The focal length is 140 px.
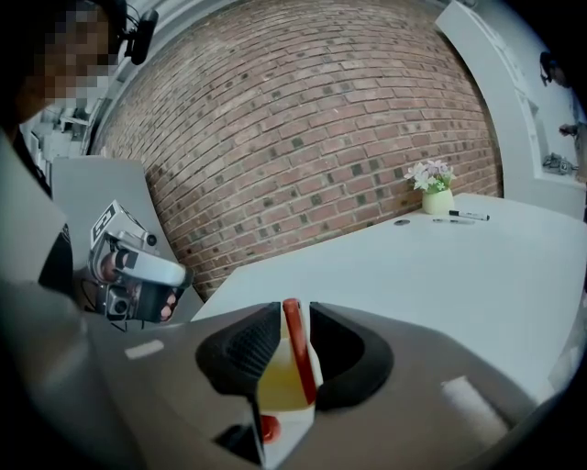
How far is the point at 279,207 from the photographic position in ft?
1.844

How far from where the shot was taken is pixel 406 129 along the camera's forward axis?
0.407m

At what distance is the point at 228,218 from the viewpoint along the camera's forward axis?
0.598 metres

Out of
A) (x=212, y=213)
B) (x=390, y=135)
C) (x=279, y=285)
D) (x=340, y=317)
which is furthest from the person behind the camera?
(x=212, y=213)

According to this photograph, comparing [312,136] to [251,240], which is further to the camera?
[251,240]

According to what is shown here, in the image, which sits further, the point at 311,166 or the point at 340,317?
the point at 311,166

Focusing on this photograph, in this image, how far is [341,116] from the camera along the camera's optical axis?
1.407 feet

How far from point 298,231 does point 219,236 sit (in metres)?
0.383

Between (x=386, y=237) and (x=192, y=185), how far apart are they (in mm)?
841

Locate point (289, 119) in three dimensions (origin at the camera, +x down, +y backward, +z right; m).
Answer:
(-0.446, -0.452, -0.015)

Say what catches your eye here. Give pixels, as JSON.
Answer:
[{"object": "red pen", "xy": [296, 354]}, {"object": "pen holder", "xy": [280, 381]}]

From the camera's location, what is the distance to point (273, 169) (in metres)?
0.517

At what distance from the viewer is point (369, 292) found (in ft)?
0.803

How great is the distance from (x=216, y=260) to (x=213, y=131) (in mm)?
624

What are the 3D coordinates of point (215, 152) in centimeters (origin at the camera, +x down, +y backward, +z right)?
(-35.7, -51.3, -34.3)

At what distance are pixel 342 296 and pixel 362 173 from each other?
46.1 centimetres

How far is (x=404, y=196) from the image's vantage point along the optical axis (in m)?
0.492

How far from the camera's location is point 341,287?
0.955 ft
